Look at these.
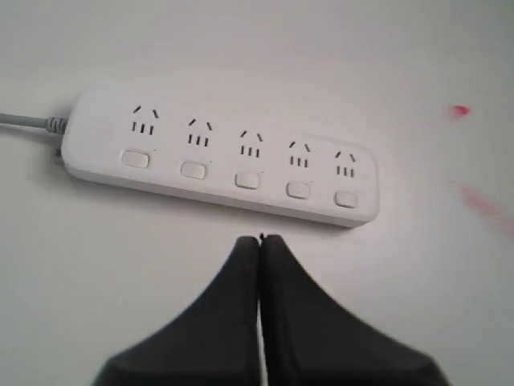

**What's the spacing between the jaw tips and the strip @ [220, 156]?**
18.3 cm

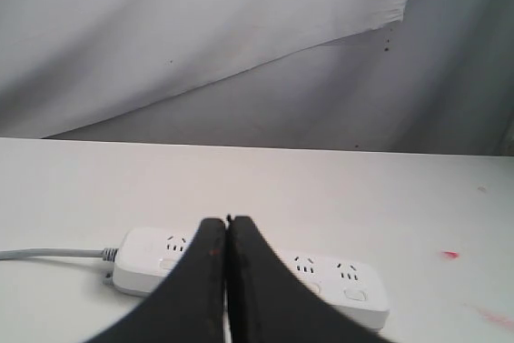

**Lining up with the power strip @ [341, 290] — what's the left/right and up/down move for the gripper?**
Right by 10.5 cm, down by 18.6 cm

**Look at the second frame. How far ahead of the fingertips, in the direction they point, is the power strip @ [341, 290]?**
22.9 cm

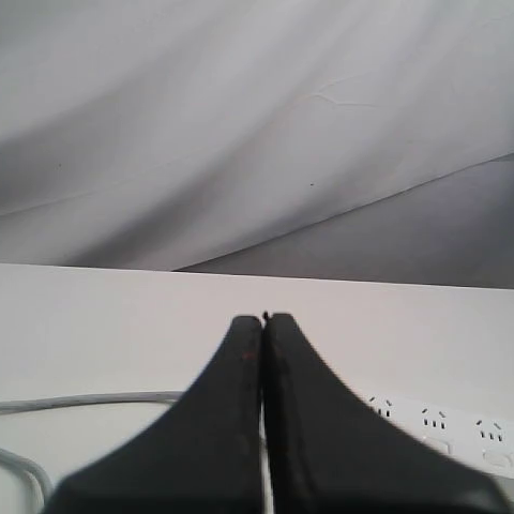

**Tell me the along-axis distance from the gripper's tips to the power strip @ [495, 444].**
21.0 cm

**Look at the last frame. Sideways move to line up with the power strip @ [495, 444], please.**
Right by 17.3 cm

